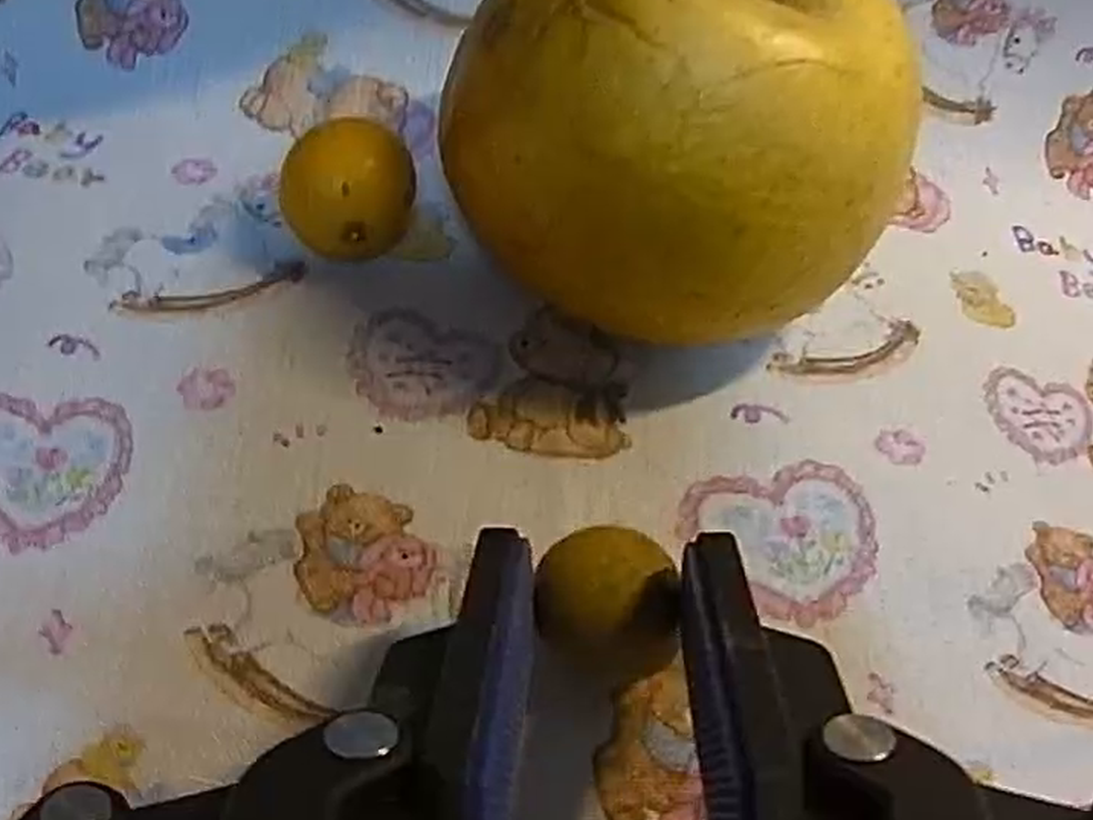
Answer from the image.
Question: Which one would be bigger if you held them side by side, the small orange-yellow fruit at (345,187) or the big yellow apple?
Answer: The big yellow apple

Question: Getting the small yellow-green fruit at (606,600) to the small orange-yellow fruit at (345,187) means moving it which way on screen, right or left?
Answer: Left

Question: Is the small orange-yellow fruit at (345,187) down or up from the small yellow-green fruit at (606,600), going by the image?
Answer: Up

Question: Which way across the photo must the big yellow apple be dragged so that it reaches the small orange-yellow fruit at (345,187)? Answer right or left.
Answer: Left

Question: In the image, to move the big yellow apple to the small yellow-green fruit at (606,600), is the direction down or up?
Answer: Down

